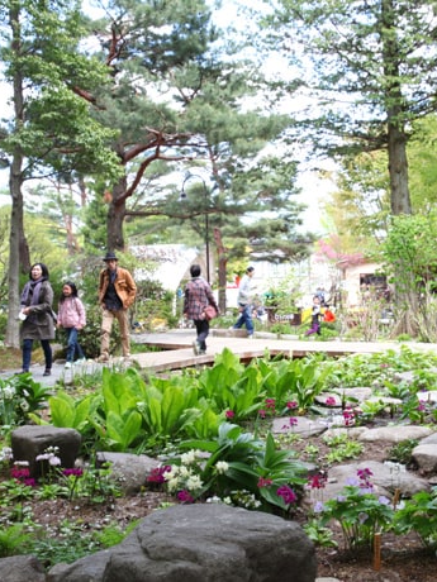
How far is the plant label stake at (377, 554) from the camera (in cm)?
263.9
